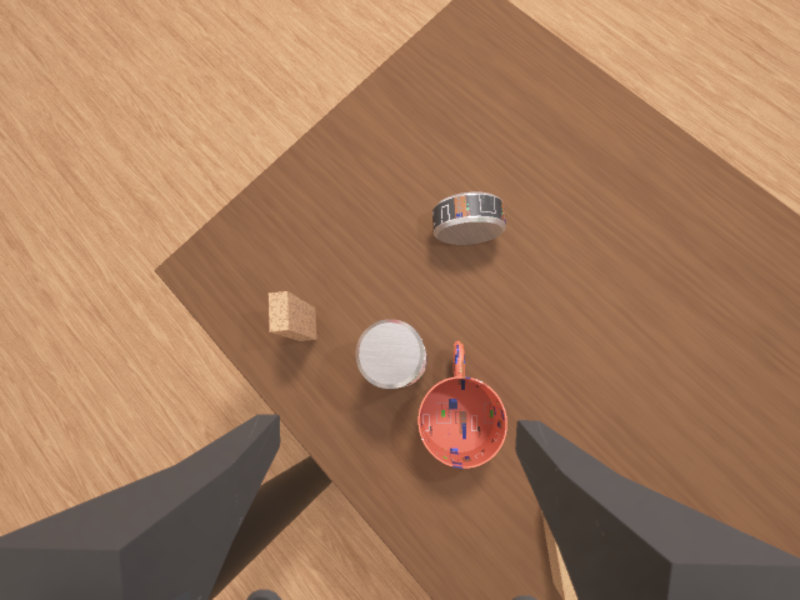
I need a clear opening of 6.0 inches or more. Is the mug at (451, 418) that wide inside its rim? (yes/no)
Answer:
No.
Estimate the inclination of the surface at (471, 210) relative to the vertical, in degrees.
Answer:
89
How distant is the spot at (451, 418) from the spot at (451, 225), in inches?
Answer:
8.8
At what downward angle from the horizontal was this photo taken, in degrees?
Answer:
78
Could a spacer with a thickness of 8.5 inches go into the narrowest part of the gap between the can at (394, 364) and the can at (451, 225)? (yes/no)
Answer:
No.
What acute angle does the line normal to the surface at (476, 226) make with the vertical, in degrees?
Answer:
89
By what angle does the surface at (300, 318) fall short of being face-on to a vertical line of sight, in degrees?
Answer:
90
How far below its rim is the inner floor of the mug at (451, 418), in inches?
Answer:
3.1
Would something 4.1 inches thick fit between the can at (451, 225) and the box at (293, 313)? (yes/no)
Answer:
Yes.
